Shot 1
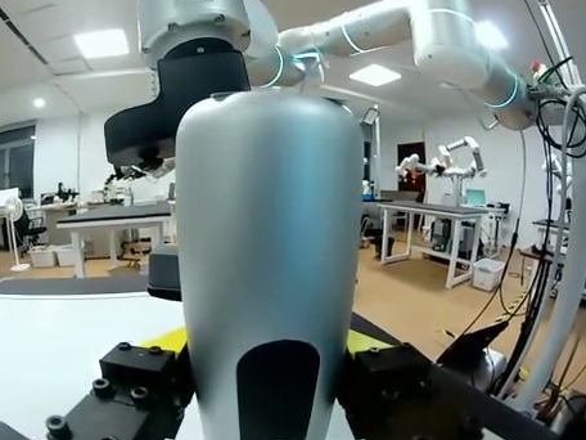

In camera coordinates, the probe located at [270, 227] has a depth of 0.07 m.
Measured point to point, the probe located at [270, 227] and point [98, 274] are 3.07 m apart.
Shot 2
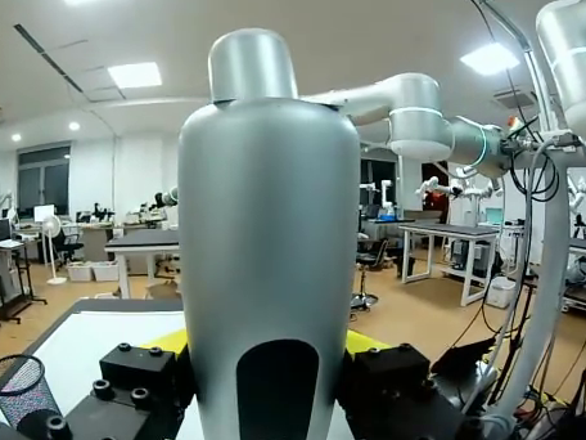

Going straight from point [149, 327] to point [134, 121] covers 4.60 m.
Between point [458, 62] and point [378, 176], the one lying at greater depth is point [378, 176].
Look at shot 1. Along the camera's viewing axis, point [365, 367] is 0.08 m out.
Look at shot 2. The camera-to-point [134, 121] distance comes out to 3.90 m.
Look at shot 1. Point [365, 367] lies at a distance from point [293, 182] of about 0.06 m.
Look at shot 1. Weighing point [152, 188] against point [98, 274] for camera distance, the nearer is point [98, 274].
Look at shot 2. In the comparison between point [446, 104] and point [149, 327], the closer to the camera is point [149, 327].
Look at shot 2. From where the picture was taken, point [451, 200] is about 5.27 m away.
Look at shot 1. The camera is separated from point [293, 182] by 0.07 m.
